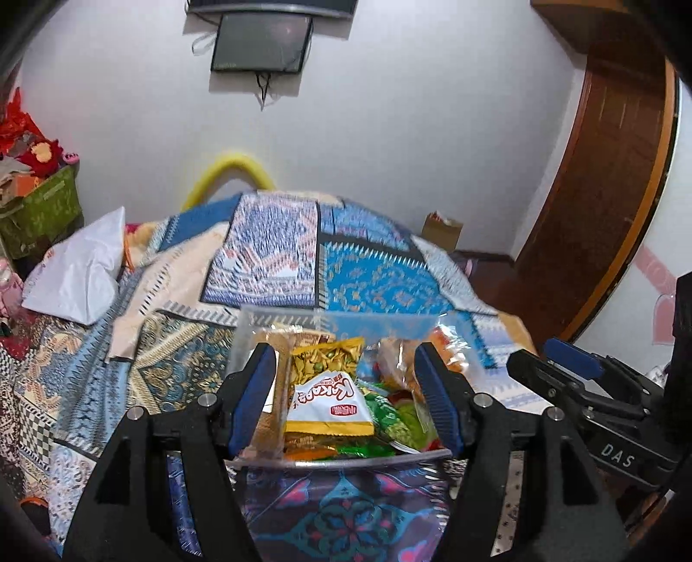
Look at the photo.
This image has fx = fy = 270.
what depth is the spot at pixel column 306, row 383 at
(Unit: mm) Roughly 199 millimeters from the viewpoint.
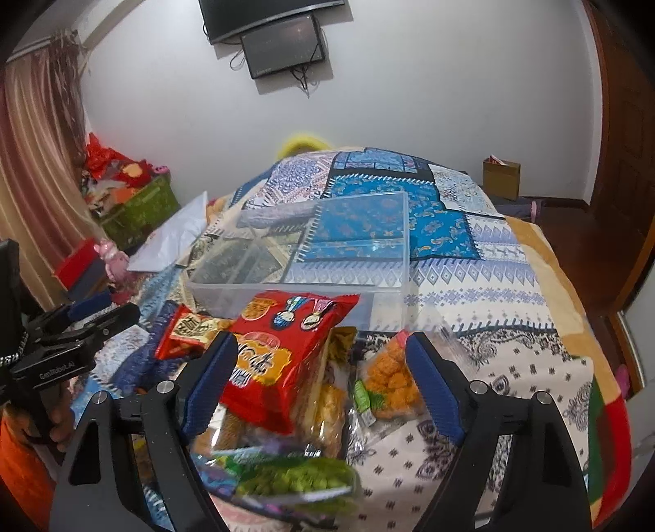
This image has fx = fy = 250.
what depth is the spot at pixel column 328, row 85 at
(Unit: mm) Roughly 1047 millimeters from the viewpoint.
